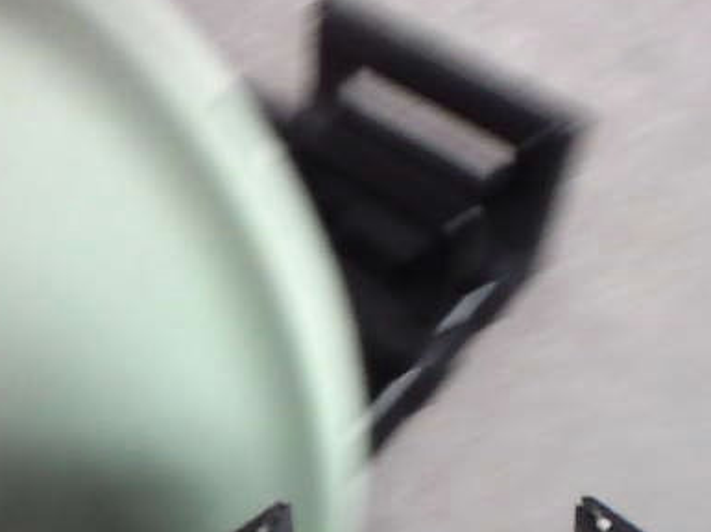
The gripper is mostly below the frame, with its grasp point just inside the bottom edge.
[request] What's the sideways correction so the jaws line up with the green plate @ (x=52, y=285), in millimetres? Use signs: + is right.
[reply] -92
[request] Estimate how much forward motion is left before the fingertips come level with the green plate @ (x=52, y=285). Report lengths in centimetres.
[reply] 8.1
